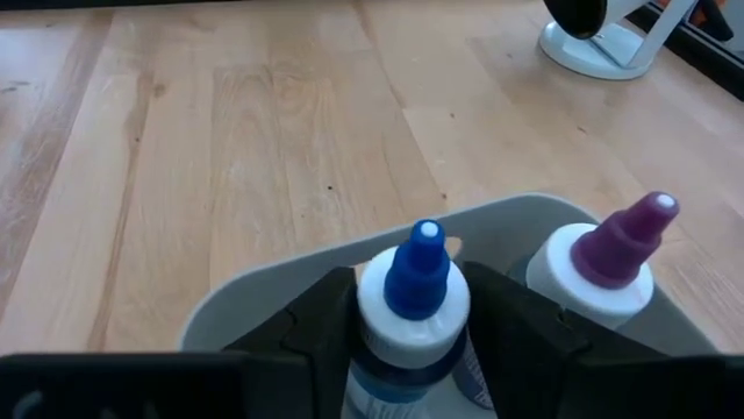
**If we want the purple-tipped bottle seen at 610,262 and the blue-tipped bottle seen at 415,290 less likely to touch, which way should the purple-tipped bottle seen at 610,262 be nudged sideways in the picture, left or right?
(A) left (B) right**
B

**To wedge a folded napkin into the gap between the blue-tipped bottle seen at 415,290 and the purple-tipped bottle seen at 610,262, which side of the blue-tipped bottle seen at 415,290 should it go against, from the camera's view: left or right?
(A) left (B) right**
B

**Where would the grey tray seen at 251,296 land, top or bottom, once the image is given a quarter-turn counterclockwise?
(A) top (B) bottom**
B

